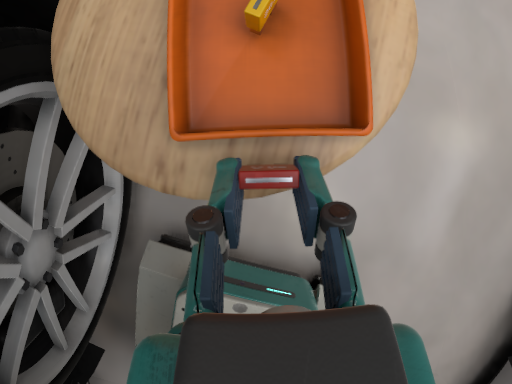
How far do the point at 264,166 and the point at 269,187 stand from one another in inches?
0.64

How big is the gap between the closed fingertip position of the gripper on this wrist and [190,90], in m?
0.079

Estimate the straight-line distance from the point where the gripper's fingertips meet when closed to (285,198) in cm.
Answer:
50.2

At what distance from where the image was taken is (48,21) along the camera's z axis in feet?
0.976

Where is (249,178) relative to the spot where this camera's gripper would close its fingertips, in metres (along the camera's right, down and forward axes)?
(-0.010, -0.006, -0.012)

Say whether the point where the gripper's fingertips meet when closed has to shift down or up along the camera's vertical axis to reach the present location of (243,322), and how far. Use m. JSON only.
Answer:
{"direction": "down", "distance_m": 0.019}

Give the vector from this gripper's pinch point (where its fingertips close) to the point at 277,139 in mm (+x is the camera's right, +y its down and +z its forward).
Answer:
(7, -32, 27)

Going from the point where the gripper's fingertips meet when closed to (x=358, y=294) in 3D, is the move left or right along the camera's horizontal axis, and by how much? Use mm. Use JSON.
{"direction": "right", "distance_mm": 27}

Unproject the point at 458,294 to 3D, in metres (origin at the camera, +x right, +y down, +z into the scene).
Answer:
(0.725, 0.367, 0.706)

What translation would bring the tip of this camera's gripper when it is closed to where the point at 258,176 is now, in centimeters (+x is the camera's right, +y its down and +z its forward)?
(-0.5, -0.7, -1.2)

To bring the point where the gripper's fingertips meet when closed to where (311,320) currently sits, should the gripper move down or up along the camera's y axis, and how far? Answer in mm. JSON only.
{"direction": "down", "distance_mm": 19}

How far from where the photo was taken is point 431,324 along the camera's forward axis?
73.4 cm

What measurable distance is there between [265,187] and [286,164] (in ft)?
0.081

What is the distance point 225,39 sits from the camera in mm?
144

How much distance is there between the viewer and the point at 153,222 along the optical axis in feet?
2.148

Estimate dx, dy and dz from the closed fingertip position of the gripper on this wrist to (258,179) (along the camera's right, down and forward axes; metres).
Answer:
(-0.005, -0.005, -0.012)

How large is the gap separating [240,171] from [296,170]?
0.026 meters

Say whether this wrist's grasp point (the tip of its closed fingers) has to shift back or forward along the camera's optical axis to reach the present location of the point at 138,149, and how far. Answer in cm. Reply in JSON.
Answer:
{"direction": "forward", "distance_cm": 2.9}

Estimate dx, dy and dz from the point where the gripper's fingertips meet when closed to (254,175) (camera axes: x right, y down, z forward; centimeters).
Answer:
(-0.7, -0.7, -1.2)

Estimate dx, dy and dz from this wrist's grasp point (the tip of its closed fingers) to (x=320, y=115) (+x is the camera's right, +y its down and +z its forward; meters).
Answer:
(0.033, -0.046, 0.018)
